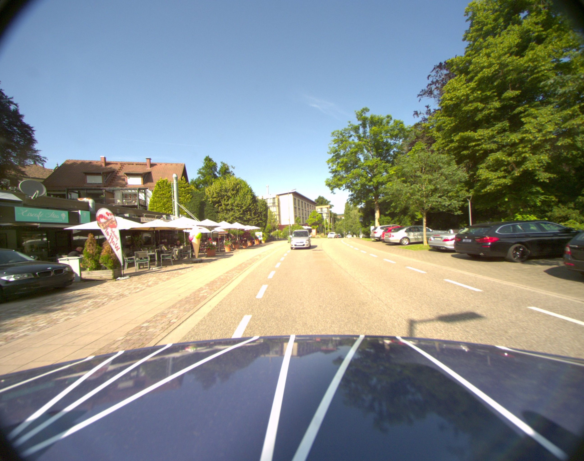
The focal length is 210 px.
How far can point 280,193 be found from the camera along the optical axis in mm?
67331

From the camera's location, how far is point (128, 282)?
7.58m

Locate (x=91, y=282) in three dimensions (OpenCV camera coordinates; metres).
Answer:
(-7.31, 1.81, 7.42)

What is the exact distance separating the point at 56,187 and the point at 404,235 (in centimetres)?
4621

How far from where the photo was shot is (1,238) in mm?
10293

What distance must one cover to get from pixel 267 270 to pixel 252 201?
23.8 m

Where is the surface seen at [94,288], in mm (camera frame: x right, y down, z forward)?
(-6805, 1913, 7016)

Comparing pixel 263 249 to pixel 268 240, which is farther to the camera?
pixel 268 240

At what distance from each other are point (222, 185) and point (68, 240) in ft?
60.2

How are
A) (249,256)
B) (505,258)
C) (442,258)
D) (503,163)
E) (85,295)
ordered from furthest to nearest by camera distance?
(503,163)
(249,256)
(442,258)
(505,258)
(85,295)

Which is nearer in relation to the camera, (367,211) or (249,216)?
(249,216)

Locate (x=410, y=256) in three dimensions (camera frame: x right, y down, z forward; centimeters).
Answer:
(636, 131, 1112)

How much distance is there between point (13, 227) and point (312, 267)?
43.0 feet

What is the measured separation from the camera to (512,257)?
733 cm

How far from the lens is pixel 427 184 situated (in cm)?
1185

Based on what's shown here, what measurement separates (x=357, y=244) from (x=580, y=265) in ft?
53.1

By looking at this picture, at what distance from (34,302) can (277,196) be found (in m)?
61.9

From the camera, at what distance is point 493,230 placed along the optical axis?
7.68m

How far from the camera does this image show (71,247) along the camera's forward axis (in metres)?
12.8

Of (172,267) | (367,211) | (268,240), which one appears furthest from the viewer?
(367,211)

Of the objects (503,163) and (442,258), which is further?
(503,163)

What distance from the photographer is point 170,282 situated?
7.45 meters

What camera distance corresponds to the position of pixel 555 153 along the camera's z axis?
15944 millimetres
